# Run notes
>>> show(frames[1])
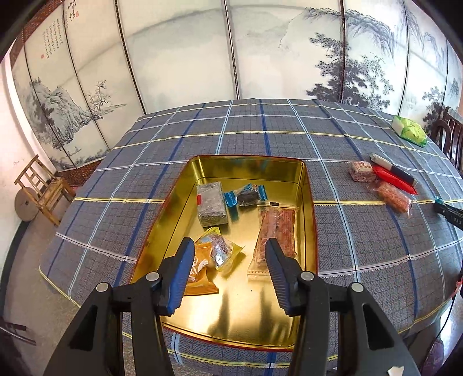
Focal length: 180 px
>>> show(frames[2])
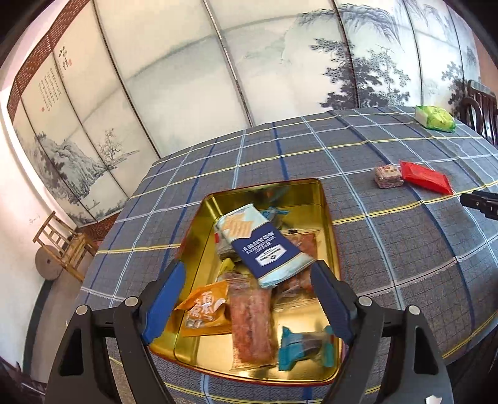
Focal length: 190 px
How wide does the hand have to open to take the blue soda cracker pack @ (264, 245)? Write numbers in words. five centimetres
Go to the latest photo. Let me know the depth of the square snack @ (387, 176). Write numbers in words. twenty-four centimetres
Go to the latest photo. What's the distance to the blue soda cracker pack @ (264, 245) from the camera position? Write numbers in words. twenty centimetres
